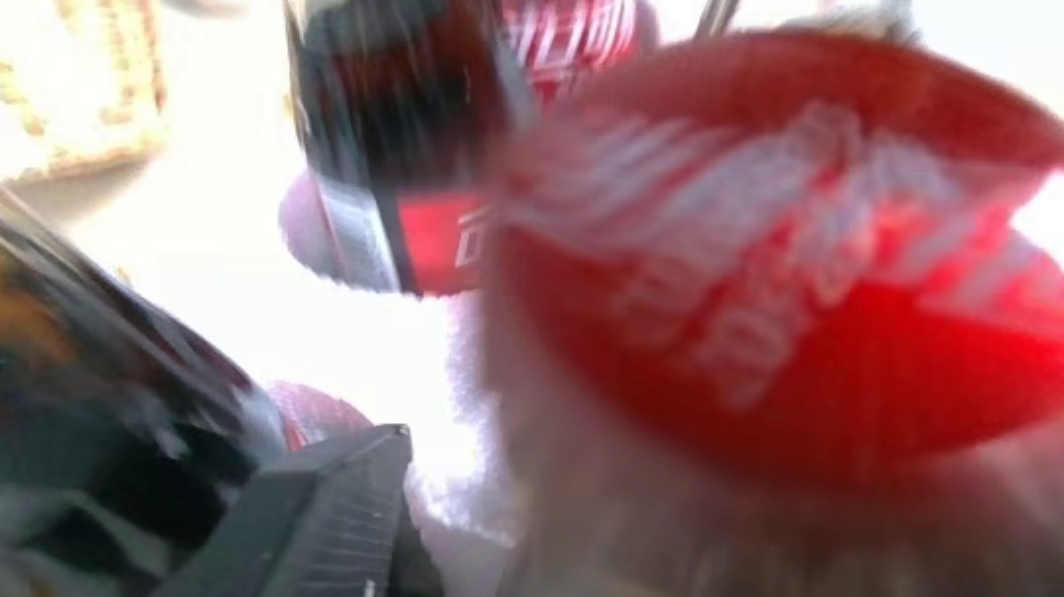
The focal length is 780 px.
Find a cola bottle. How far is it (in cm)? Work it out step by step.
Position in the image: (406, 77)
Edges: (297, 107), (531, 98)
Apparent size = √((531 − 297)² + (107 − 98)²) = 234 px
True size ≈ 4.8 cm
Depth = focal length × true size / apparent size = 780 × 4.8 / 234 = 16.0 cm
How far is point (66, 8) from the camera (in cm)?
28.3
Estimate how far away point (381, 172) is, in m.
0.155
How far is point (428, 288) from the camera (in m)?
0.170
